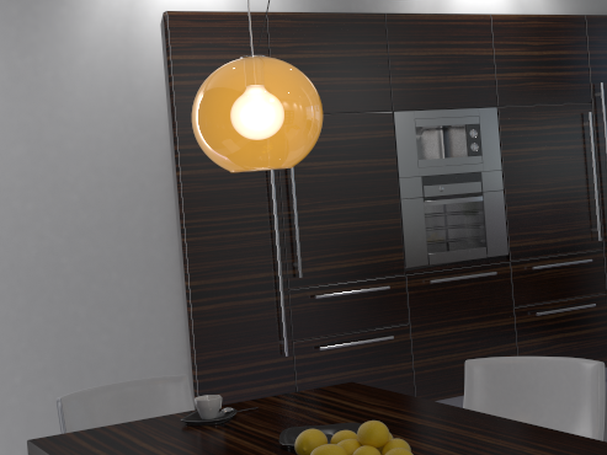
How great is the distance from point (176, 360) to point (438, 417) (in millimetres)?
3105

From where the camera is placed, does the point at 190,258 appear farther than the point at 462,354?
No

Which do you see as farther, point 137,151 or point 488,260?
point 488,260

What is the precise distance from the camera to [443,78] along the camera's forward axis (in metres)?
6.79

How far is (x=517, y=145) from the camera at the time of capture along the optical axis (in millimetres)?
7047

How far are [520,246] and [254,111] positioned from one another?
14.9 ft

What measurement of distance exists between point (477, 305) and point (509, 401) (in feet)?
9.91

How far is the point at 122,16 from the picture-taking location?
5.90 m

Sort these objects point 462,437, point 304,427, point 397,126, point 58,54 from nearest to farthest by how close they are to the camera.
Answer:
point 462,437 → point 304,427 → point 58,54 → point 397,126

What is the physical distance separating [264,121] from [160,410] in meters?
1.67

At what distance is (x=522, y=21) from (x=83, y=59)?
2.93 metres

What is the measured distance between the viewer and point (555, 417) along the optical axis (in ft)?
12.4

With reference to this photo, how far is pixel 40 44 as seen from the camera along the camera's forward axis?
5698 millimetres

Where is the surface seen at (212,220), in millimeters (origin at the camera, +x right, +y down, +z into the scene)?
(-504, -39, 6069)

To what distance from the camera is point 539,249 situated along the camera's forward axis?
7.13 metres

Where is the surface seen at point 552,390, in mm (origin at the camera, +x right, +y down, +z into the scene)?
(871, 571, 3818)

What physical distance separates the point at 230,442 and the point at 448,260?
12.9 feet

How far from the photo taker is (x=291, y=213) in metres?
6.29

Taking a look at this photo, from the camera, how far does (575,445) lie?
2.68 meters

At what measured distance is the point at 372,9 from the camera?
6624mm

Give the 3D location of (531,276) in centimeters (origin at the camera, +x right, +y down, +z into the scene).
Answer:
(148, 32, 709)

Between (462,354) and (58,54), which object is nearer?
(58,54)

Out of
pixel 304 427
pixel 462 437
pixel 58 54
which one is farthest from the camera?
pixel 58 54
